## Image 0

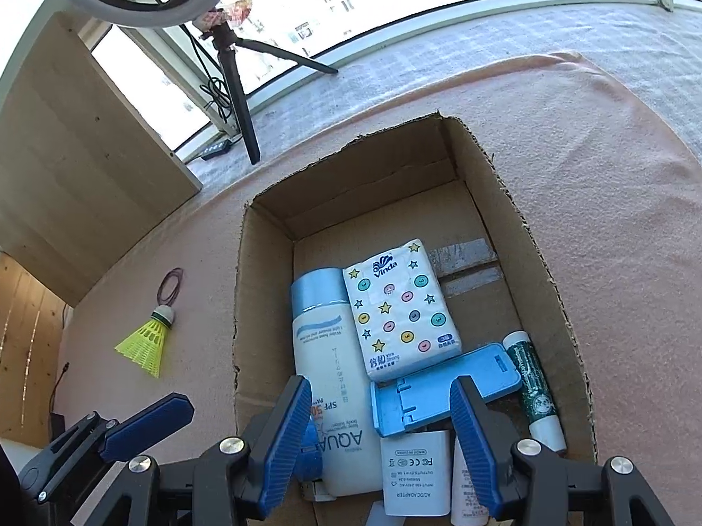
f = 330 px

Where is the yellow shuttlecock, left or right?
left
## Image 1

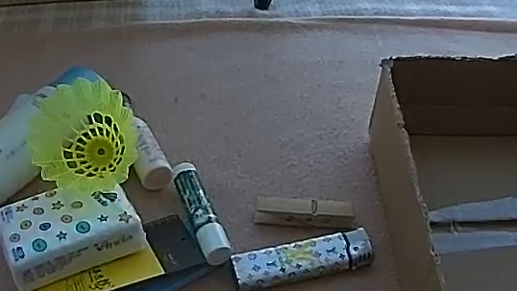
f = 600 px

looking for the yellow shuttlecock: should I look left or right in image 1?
left
